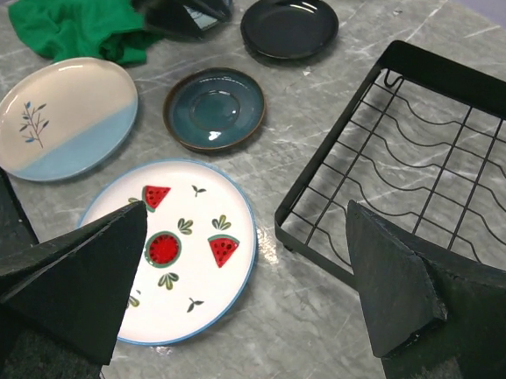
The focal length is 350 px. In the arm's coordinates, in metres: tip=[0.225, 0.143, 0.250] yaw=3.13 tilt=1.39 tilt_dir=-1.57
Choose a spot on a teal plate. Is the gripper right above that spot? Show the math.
Teal plate: at (216, 108)
Spot straight below the gripper: (270, 299)
Error right in the picture ≈ -0.072 m
Error up in the picture ≈ 0.250 m
Picture right, in the arm's axes = (cos(yaw), sin(yaw)) = (cos(3.13), sin(3.13)) = (-1.000, 0.012)
Picture up, in the arm's axes = (-sin(yaw), cos(yaw)) = (-0.012, -1.000)
Move = error right × picture right + error up × picture up = -0.072 × (-1.000, 0.012) + 0.250 × (-0.012, -1.000) = (0.069, -0.251) m
New position = tip + move = (0.225, 0.143) + (0.069, -0.251) = (0.294, -0.108) m
Length of the move = √(0.069² + (-0.251)²) = 0.260 m
Lined up (within 0.02 m)? 0.260 ≥ 0.02, so no
